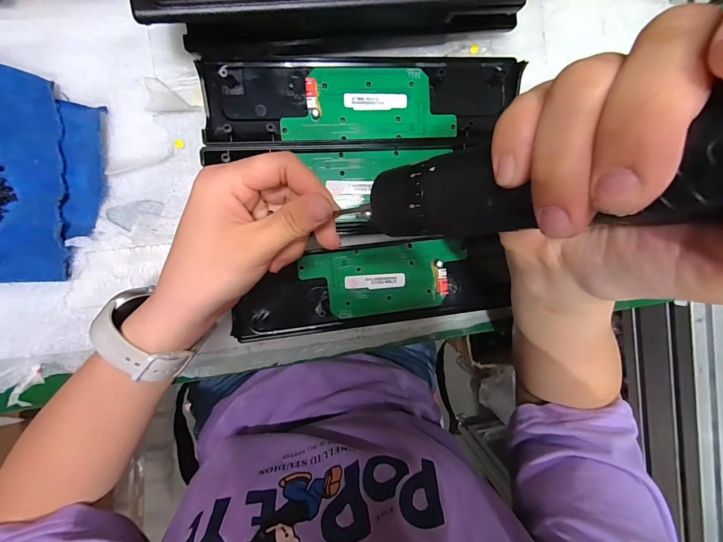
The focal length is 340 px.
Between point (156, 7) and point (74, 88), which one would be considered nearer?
point (156, 7)

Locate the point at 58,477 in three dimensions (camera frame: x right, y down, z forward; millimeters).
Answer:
(-202, 138, 230)

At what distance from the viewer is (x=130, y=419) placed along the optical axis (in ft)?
0.785

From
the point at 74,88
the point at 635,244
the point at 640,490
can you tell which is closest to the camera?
the point at 635,244

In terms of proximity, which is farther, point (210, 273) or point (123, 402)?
point (123, 402)

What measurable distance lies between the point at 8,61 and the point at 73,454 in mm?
273

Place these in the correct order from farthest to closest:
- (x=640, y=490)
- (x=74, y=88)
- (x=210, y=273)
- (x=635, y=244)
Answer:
(x=74, y=88) > (x=640, y=490) > (x=210, y=273) > (x=635, y=244)

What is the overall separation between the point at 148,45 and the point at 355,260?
0.720ft

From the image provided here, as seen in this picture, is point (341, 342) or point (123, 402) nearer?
point (123, 402)

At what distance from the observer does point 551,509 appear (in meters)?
0.218

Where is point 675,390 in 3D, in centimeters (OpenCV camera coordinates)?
(33.4, 12.7, 35.6)

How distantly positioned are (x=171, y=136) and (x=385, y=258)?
18.9 cm

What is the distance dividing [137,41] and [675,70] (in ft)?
1.038

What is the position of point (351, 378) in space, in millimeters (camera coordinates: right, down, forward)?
(-12, 124, 392)

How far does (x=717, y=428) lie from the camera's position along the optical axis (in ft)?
1.105

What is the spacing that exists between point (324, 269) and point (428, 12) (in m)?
0.203

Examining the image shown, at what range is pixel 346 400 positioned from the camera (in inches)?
14.58

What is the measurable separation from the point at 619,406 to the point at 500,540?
0.144 m

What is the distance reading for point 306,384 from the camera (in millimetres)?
377

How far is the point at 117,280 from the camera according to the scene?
0.853 feet

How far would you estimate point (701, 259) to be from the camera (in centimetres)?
9.3

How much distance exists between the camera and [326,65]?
0.859 feet

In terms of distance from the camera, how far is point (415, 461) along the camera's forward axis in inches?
9.69
